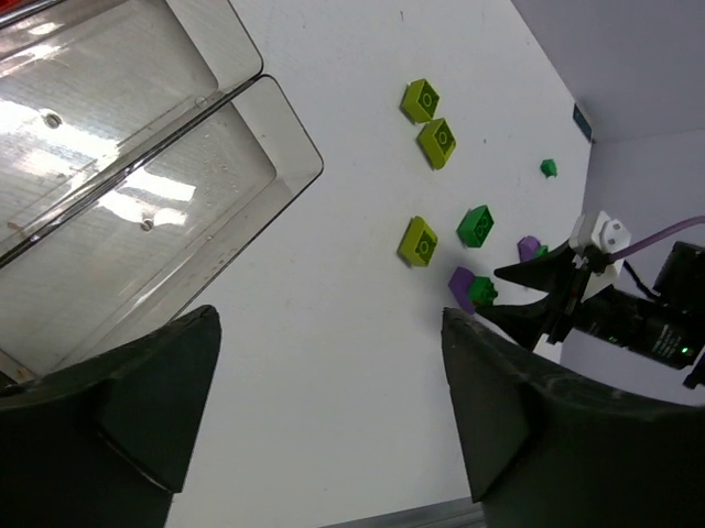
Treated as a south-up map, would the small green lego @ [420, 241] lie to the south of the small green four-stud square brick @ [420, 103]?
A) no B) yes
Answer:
A
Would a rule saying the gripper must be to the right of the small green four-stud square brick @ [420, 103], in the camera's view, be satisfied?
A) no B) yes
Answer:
A
